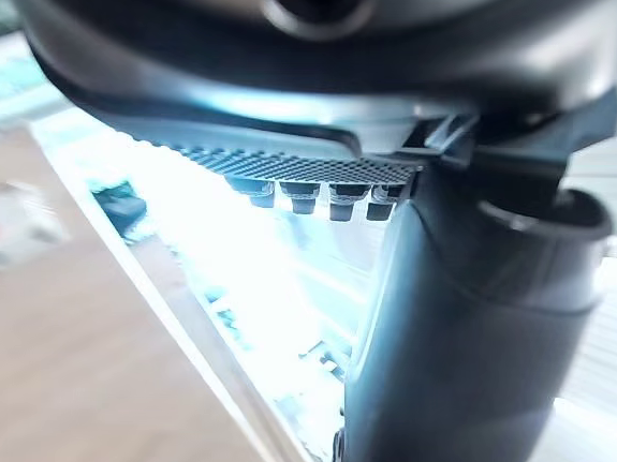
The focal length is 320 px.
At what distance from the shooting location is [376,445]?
0.191 feet

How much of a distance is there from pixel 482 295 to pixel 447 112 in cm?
2.6

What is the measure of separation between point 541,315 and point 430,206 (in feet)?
0.070

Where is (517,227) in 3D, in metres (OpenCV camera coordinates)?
(0.027, 0.000, 0.040)

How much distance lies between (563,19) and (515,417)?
53 mm

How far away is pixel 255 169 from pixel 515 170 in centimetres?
5.3

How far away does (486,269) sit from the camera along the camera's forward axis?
1.66 inches

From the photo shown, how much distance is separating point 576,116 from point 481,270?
26mm

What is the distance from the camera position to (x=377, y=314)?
0.059 m

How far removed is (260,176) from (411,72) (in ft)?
0.161

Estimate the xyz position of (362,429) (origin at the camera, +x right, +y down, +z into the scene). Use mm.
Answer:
(11, 40, 61)

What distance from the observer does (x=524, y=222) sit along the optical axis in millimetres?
40

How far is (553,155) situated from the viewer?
4.3 cm

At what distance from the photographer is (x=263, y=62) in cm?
4.2

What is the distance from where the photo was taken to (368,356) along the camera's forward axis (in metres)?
0.061

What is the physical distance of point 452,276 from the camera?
0.045 meters

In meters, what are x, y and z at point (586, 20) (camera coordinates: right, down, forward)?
(0.032, -0.024, 0.036)

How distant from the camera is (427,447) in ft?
0.170
